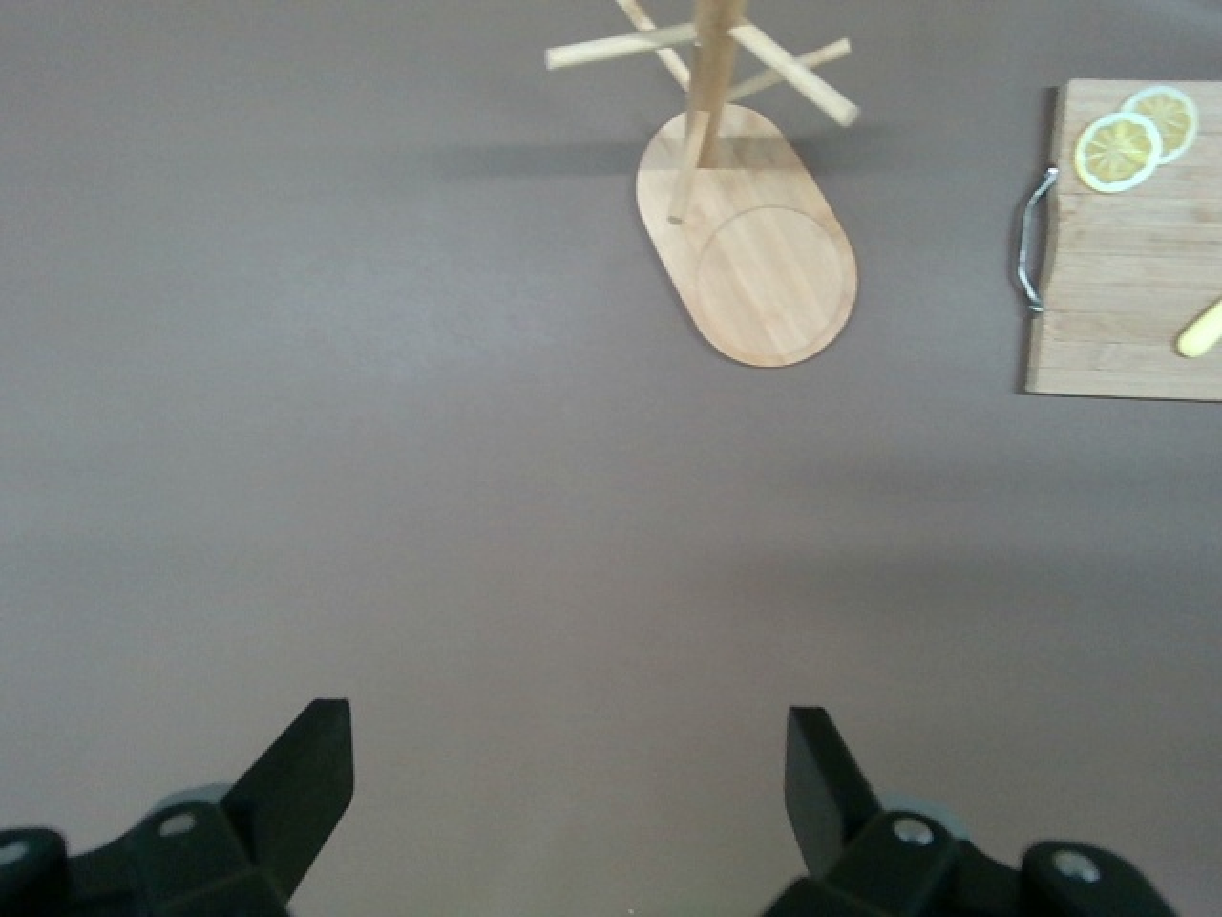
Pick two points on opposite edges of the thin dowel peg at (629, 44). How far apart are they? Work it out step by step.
Physical size ~ 7.8 cm
Edge pixels: (547, 60), (696, 32)
Size in pixels = sqrt((696 - 547)**2 + (60 - 32)**2) = 152 px
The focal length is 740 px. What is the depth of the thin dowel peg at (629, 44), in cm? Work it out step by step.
Distance = focal length * physical size / size in pixels = 740 * 7.8 / 152 = 38.0 cm
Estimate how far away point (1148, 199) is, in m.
0.566
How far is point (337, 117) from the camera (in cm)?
60.7
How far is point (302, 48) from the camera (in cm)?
60.2
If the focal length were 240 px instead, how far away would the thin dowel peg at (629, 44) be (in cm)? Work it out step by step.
Distance = focal length * physical size / size in pixels = 240 * 7.8 / 152 = 12.3 cm
